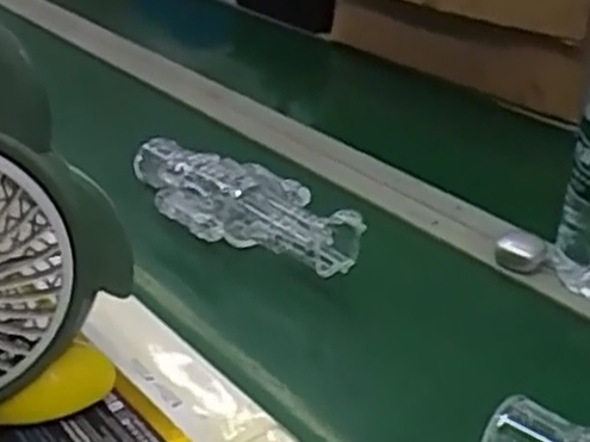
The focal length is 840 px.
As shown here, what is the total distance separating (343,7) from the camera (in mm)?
1338

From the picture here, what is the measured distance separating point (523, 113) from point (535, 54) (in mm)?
158

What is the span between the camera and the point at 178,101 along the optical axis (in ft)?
4.08

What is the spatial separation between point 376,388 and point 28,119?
42.9cm

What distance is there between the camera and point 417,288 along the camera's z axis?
2.725 ft

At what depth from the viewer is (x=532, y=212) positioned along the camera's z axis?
1.44 meters

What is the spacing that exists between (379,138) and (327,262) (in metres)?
0.89

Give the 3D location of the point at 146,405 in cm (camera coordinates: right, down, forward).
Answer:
(-10.6, 13.1, 60.8)

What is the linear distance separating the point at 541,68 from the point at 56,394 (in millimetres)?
840

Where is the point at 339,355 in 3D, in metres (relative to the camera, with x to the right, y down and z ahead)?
(0.043, 0.132, 0.838)

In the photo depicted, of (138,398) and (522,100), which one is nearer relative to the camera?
(138,398)

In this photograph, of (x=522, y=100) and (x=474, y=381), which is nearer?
(x=474, y=381)

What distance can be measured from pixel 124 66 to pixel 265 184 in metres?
0.63

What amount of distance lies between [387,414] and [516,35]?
60.6 cm

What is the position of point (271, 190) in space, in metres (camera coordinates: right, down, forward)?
(-0.023, -0.031, 0.825)

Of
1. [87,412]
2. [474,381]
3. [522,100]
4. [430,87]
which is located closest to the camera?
[87,412]

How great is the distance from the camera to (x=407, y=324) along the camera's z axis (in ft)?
2.71

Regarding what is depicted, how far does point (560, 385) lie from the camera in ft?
2.53

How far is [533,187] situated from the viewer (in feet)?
4.62

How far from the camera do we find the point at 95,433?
0.59 m

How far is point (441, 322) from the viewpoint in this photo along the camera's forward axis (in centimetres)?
81.9

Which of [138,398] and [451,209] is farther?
[451,209]

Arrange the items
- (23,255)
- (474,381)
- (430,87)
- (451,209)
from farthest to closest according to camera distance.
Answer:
(430,87), (451,209), (474,381), (23,255)
